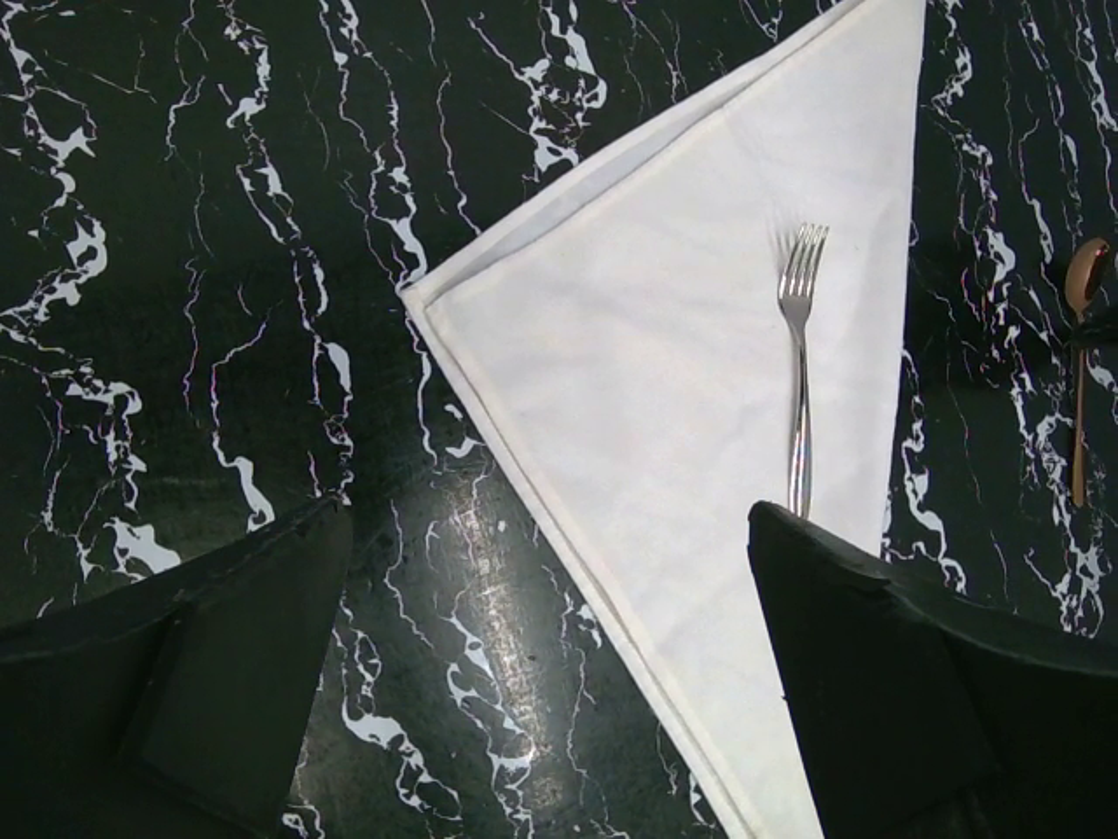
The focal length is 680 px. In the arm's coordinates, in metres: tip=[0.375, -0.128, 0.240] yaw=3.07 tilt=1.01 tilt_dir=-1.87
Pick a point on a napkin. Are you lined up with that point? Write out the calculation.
Napkin: at (607, 332)
Spot straight below the gripper: (412, 504)
Error right in the image ≈ 0.110 m
Error up in the image ≈ 0.102 m
Image right, in the arm's axes = (cos(yaw), sin(yaw)) = (cos(3.07), sin(3.07)) = (-0.997, 0.072)
Image up, in the arm's axes = (-sin(yaw), cos(yaw)) = (-0.072, -0.997)
Move = error right * image right + error up * image up = 0.110 * (-0.997, 0.072) + 0.102 * (-0.072, -0.997) = (-0.117, -0.094) m
New position = tip + move = (0.375, -0.128) + (-0.117, -0.094) = (0.258, -0.222) m
Distance to move = sqrt((-0.117)^2 + (-0.094)^2) = 0.150 m
Lined up (within 0.02 m)? 0.150 >= 0.02, so no
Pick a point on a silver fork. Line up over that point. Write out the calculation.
Silver fork: at (797, 280)
Spot straight below the gripper: (412, 504)
Error right in the image ≈ 0.247 m
Error up in the image ≈ 0.150 m
Image right, in the arm's axes = (cos(yaw), sin(yaw)) = (cos(3.07), sin(3.07)) = (-0.997, 0.072)
Image up, in the arm's axes = (-sin(yaw), cos(yaw)) = (-0.072, -0.997)
Move = error right * image right + error up * image up = 0.247 * (-0.997, 0.072) + 0.150 * (-0.072, -0.997) = (-0.257, -0.132) m
New position = tip + move = (0.375, -0.128) + (-0.257, -0.132) = (0.118, -0.260) m
Distance to move = sqrt((-0.257)^2 + (-0.132)^2) = 0.289 m
Lined up before moving (within 0.02 m)? 0.289 >= 0.02, so no
